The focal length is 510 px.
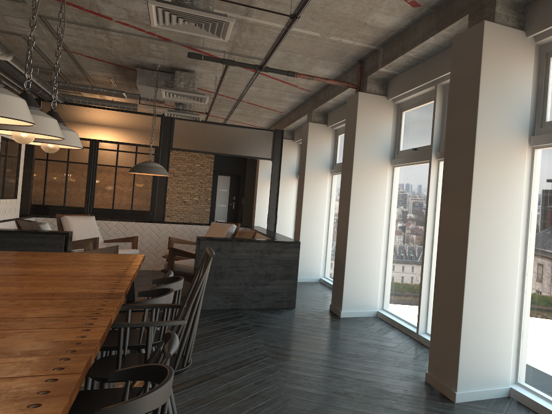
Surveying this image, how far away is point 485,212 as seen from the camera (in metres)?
3.35

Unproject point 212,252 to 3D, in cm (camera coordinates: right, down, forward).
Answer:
(-28, 22, 268)

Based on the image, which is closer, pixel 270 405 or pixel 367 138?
pixel 270 405

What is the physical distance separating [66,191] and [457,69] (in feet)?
30.0

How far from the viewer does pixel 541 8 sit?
3232mm

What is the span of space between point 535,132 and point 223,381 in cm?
289

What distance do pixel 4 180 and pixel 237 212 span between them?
34.4 ft

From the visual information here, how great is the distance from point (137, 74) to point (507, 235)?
6.50 metres

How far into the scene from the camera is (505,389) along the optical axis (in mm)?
3395

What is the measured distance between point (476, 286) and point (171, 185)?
12563mm

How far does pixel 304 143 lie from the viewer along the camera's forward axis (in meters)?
9.04

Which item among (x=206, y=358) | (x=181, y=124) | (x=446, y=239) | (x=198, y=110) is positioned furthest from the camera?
(x=198, y=110)

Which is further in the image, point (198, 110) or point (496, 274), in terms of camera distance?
point (198, 110)

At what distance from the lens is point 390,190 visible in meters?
6.20

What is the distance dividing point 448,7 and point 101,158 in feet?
28.1

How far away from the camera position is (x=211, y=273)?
6.46 m

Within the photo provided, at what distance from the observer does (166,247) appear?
978 cm

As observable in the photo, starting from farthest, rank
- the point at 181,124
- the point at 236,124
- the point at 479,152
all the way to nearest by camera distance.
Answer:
the point at 236,124, the point at 181,124, the point at 479,152

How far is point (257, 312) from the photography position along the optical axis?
632cm

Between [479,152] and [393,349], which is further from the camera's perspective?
[393,349]

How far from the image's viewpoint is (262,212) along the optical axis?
14394 mm

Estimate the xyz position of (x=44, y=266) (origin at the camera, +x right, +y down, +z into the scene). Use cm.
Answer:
(-137, 37, 382)

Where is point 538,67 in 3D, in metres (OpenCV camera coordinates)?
(1.88, -1.05, 3.45)
